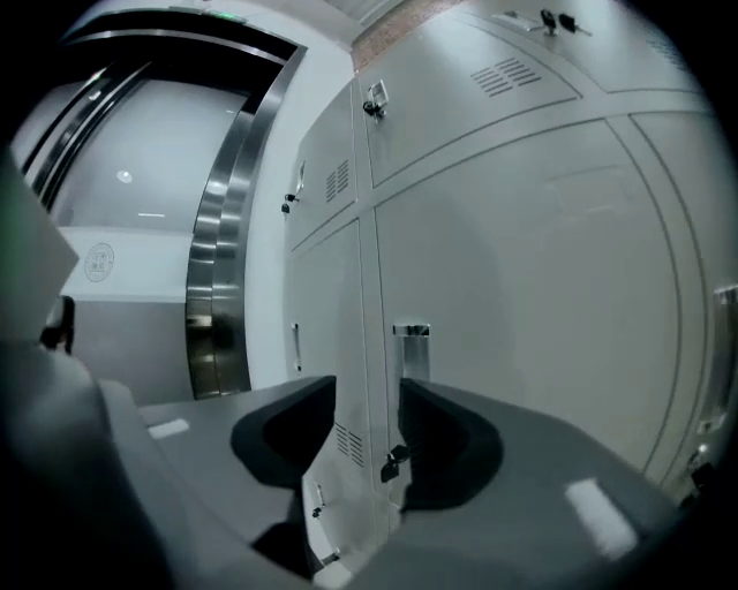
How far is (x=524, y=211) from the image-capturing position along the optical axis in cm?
9.8
